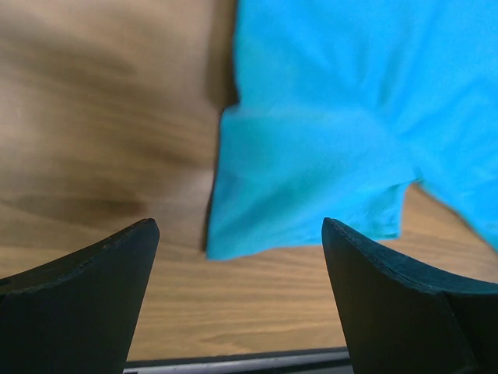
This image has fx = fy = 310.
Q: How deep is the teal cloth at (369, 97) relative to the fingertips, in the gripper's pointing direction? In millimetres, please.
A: 77
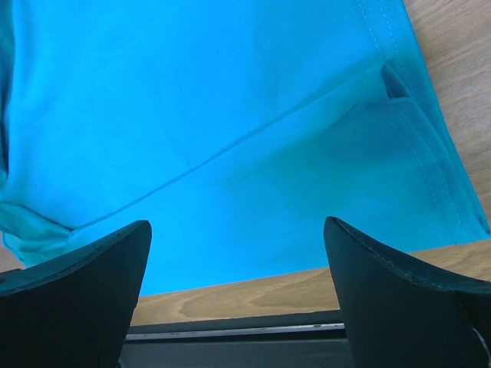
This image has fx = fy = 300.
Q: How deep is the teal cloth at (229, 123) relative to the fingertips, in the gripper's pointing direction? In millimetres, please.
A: 86
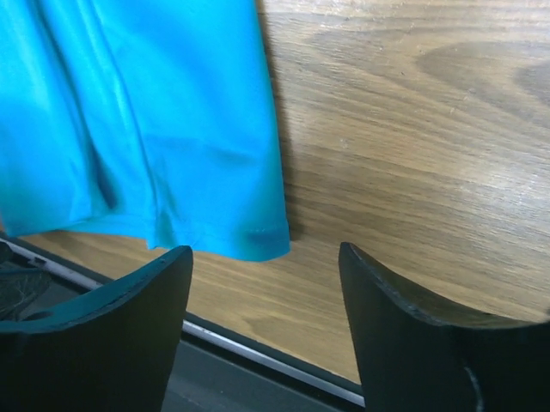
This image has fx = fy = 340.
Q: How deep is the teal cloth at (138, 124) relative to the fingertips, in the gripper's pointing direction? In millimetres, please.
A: 76
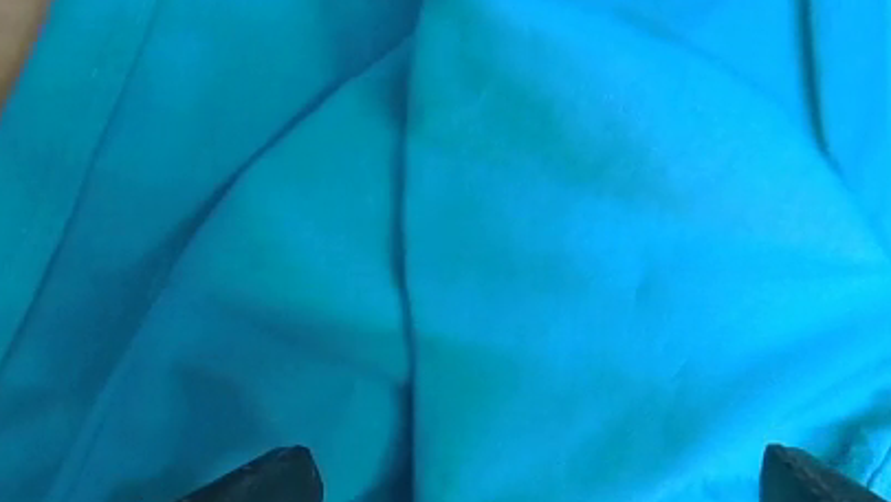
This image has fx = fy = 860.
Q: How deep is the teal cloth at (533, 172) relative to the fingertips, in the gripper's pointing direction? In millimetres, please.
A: 54
